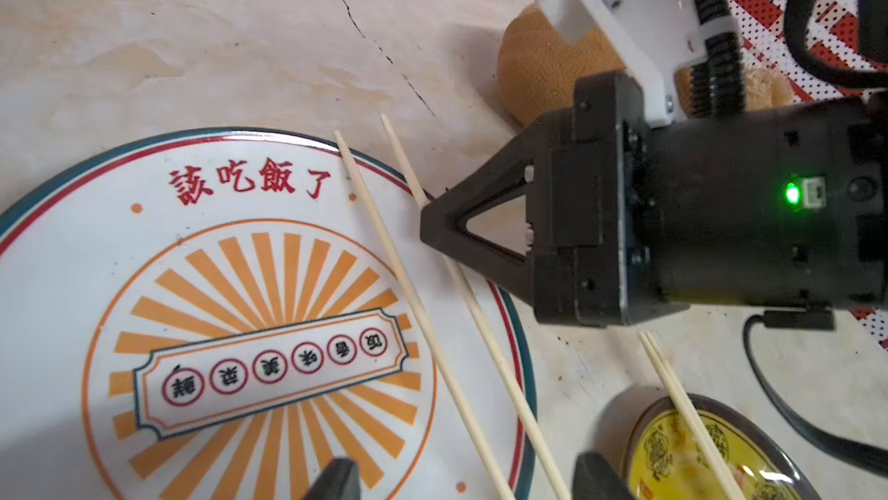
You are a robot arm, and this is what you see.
Prompt: Suppose two copies of the white sunburst plate near <164, 343> slid sideways at the same speed in opposite directions. Which way, left or right, is the one that exits the photo last going?
Response: right

Prompt: With pixel columns counted from the left edge, is the yellow dish near <669, 477>'s column minus the centre column positive or negative?
Response: positive

Prompt: If the two vertical halves of the frame changed places, would the part of the yellow dish near <669, 477> be found to the right of the centre line?
Response: no

Prompt: The white sunburst plate near <164, 343> would end up on which side, left or right, if the picture were turned through 360°?
Response: left

